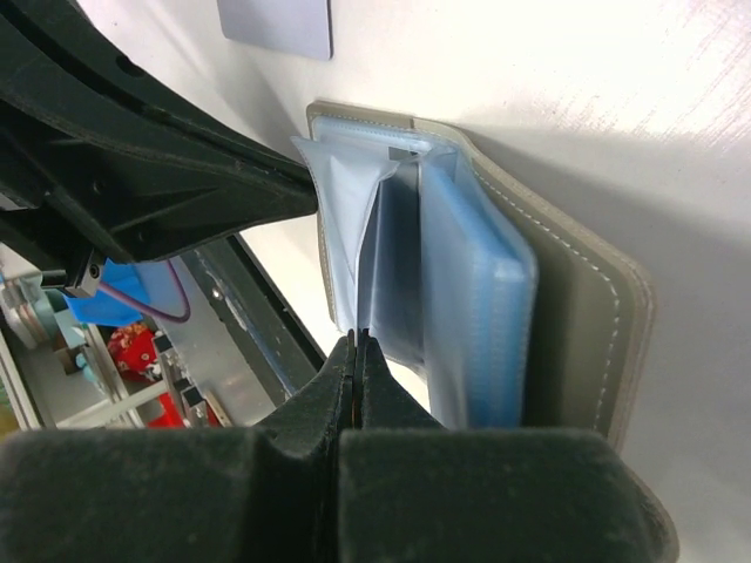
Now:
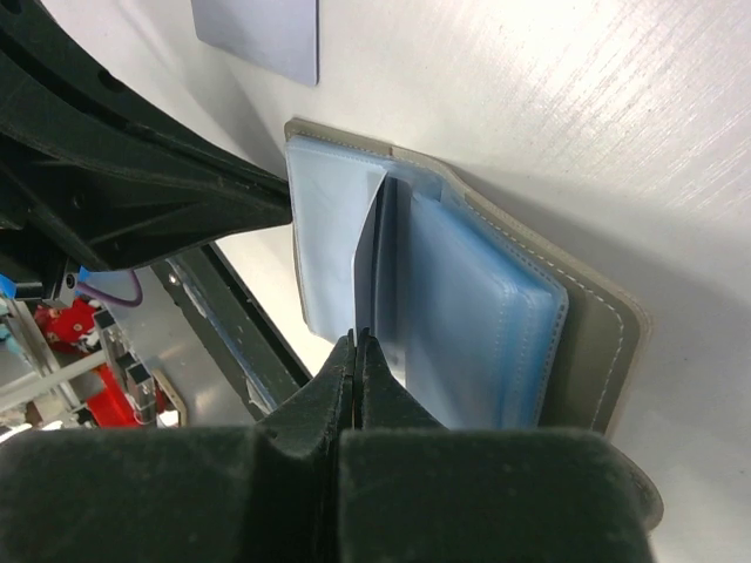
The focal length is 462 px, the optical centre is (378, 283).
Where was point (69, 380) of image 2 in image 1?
[137, 407]
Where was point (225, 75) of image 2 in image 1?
[250, 70]
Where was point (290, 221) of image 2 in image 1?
[315, 210]
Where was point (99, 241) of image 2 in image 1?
[120, 228]
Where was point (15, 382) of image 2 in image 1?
[89, 409]
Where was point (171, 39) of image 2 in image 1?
[203, 44]
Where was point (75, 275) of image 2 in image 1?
[101, 266]
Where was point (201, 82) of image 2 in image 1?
[229, 83]
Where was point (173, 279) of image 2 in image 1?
[216, 294]
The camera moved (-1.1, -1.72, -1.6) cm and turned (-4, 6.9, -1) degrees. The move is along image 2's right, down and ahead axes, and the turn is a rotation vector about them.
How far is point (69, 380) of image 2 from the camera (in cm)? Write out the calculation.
Same point in image 1: (137, 407)
Lens distortion: small
Corrected for the turn = (137, 407) rotated by (4, -6.9, 1) degrees = (64, 376)
Parallax in x = 64 - 69 = -5 px, too small to triangulate
Estimated depth ~ 192.5 cm
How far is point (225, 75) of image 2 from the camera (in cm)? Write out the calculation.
Same point in image 1: (250, 70)
Lens distortion: small
Corrected for the turn = (250, 70) rotated by (4, -6.9, 1) degrees = (186, 16)
Parallax in y = 16 - 75 = -59 px
Pixels from centre = 16 - 283 = -267 px
Depth = (focal length * move down - pixels from centre * move ahead) / parallax = (462 * (-1.72) - (-267) * (-1.6)) / (-59) = (-794.64 - 427.2) / (-59) = -1221.84 / (-59) = 20.7 cm
